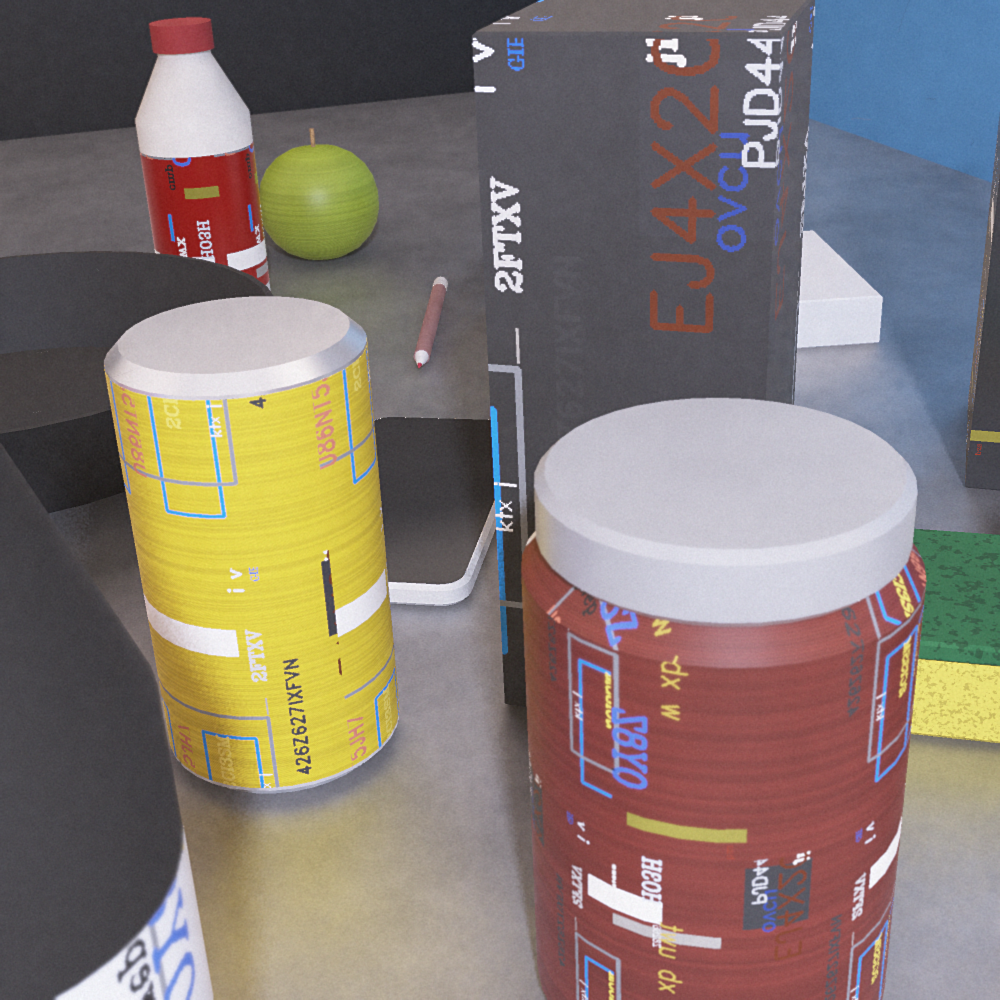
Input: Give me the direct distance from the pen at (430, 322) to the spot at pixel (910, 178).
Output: I'd say 417 millimeters.
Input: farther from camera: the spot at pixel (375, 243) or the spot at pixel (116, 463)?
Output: The spot at pixel (375, 243), by depth.
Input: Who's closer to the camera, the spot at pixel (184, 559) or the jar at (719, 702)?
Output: I'd say the jar at (719, 702).
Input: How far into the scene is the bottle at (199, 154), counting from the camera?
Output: The bottle at (199, 154) sits about 703 millimeters away.
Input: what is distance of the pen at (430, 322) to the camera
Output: Maybe 712 millimeters.
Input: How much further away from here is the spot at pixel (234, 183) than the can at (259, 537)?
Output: Something like 367 millimeters.
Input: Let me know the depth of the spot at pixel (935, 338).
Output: About 683 millimeters.
